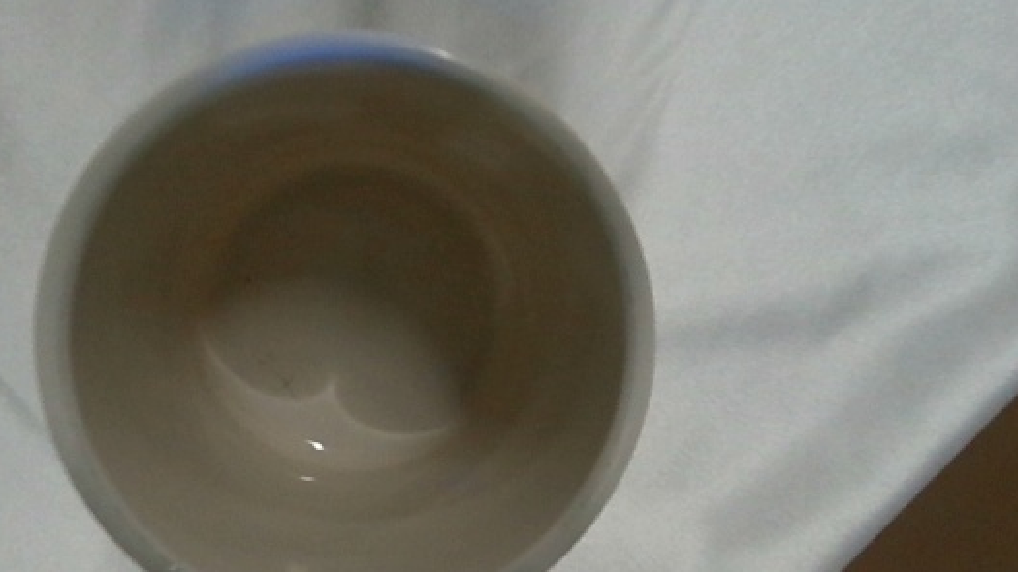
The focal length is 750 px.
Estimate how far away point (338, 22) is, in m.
0.199
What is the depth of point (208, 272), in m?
0.181
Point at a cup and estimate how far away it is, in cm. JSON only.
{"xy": [346, 351], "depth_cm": 19.5}
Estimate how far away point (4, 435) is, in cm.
20.6
